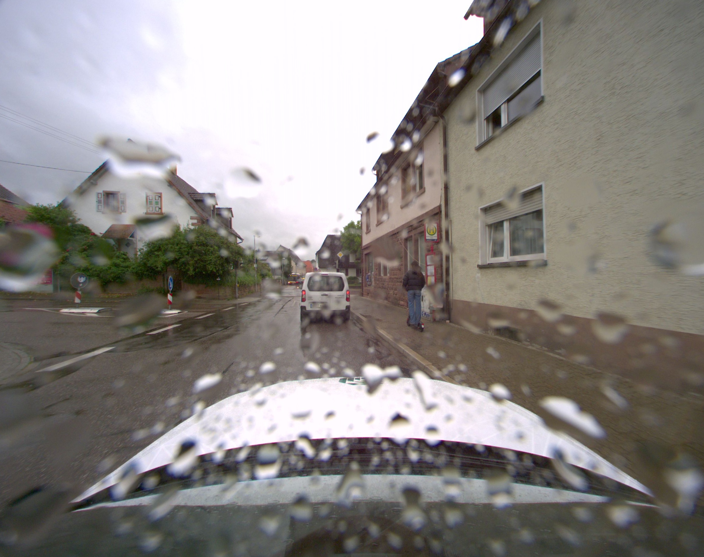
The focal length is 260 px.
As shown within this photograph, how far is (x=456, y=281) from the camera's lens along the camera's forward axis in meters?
7.55

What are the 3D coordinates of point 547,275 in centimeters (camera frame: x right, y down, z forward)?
(339, -3, 468)

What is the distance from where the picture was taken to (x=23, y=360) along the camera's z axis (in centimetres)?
534

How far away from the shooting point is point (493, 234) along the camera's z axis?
6.48 metres

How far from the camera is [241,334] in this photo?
742 cm

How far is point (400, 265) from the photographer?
475 inches

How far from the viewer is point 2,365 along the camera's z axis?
16.5ft

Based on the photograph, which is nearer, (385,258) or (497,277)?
(497,277)

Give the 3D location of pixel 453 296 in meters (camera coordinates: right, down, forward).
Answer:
(2.83, 0.55, 7.72)

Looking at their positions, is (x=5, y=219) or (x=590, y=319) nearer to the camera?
(x=590, y=319)

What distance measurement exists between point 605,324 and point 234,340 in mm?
7284

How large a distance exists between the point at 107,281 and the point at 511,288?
76.4ft

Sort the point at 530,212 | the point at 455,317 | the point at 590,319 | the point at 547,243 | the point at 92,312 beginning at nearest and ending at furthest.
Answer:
1. the point at 590,319
2. the point at 547,243
3. the point at 530,212
4. the point at 455,317
5. the point at 92,312

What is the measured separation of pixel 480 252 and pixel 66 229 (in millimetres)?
24904

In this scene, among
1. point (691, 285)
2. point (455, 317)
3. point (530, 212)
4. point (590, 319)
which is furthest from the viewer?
point (455, 317)

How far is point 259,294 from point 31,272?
14622 millimetres

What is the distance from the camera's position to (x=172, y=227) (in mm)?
17554

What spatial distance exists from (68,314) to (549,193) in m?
16.8

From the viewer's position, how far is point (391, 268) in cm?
1342

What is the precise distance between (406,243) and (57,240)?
21.9 m

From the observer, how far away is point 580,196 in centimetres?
409

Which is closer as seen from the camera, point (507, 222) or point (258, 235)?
point (507, 222)

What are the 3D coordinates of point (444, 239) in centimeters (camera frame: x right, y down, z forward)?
(271, -114, 818)
